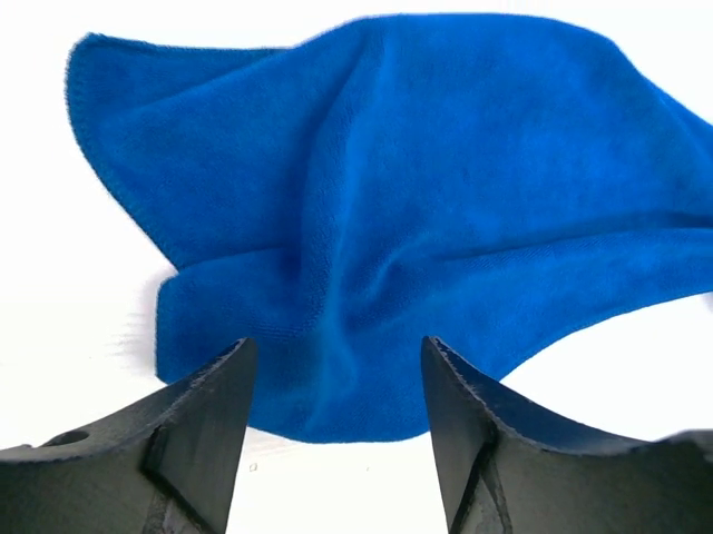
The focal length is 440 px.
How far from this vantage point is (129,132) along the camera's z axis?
0.176m

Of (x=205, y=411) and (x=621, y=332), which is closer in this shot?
(x=205, y=411)

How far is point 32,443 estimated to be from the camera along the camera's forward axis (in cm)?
17.7

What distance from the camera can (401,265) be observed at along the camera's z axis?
0.228m

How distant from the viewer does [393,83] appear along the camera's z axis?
8.24 inches

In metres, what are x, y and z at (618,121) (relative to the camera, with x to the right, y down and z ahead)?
(0.160, -0.094, 0.270)

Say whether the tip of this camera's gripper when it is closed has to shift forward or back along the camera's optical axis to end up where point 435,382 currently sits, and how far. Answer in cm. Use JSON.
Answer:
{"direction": "back", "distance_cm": 2.7}

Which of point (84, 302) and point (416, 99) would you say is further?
point (416, 99)

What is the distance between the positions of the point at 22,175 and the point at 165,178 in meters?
0.050

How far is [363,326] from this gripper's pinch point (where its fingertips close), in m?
0.073

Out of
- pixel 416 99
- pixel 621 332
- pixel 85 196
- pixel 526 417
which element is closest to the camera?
pixel 526 417

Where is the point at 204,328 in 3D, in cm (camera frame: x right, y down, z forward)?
(-7.0, 2.6, 19.1)

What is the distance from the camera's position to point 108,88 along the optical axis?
17.3 centimetres

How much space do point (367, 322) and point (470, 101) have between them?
12.9 cm

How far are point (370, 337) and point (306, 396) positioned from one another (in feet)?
0.142

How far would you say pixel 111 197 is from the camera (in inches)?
7.00

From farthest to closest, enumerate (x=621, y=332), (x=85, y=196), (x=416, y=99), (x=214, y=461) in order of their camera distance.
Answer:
1. (x=621, y=332)
2. (x=416, y=99)
3. (x=85, y=196)
4. (x=214, y=461)

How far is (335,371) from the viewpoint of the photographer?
212 mm

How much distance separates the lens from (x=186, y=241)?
191 millimetres

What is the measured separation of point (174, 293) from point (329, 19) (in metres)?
0.145

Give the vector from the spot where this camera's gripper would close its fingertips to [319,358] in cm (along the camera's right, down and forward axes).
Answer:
(-1.3, 1.7, 5.6)

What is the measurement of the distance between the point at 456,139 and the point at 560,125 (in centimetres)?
7.3

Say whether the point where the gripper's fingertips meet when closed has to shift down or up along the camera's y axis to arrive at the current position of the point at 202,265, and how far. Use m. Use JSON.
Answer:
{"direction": "up", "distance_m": 0.027}

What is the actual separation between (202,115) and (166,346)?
3.97 inches

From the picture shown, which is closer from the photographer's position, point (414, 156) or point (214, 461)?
point (214, 461)

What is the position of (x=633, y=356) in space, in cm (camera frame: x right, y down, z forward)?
(20.6, 6.6, 32.9)

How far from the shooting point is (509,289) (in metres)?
0.254
